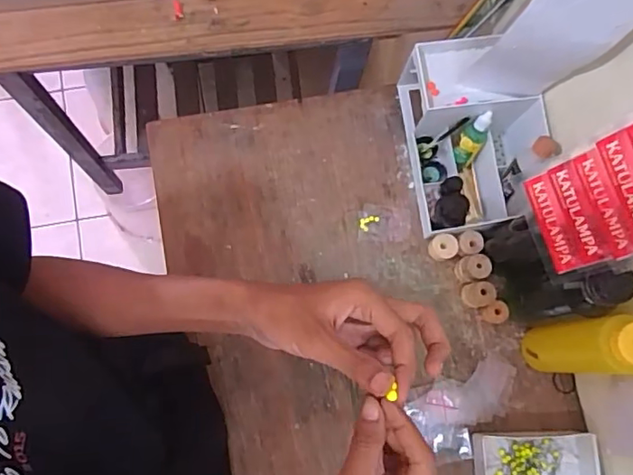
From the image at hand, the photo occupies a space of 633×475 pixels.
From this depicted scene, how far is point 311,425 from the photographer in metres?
0.672

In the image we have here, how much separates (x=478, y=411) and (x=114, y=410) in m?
0.462

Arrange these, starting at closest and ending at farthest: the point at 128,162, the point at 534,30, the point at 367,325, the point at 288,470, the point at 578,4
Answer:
1. the point at 367,325
2. the point at 578,4
3. the point at 534,30
4. the point at 288,470
5. the point at 128,162

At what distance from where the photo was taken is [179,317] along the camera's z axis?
1.372 ft

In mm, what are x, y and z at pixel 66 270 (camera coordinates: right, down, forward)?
(-212, 28, 435)

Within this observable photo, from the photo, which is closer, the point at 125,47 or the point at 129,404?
the point at 129,404

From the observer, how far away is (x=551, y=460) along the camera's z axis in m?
0.681

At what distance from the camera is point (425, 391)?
2.237 ft

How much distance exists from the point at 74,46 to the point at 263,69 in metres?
0.897

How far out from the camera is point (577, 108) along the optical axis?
663 mm

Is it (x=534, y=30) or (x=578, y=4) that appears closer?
(x=578, y=4)

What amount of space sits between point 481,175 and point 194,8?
0.434 m

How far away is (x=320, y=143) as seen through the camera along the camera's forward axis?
746 mm

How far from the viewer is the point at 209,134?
0.744 m

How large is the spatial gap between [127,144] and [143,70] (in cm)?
15.9

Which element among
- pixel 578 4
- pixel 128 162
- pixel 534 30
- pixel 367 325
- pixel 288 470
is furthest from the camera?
pixel 128 162

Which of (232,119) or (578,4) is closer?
(578,4)

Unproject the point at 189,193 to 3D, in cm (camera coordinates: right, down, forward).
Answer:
(-17.5, -5.9, 72.2)

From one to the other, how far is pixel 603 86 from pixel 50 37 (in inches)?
25.76

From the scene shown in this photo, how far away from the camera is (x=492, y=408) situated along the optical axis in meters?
0.689

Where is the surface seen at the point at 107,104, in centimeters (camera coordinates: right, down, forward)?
(-59.6, -37.6, 148.8)

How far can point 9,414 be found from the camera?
292 mm

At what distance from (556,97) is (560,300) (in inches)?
9.63
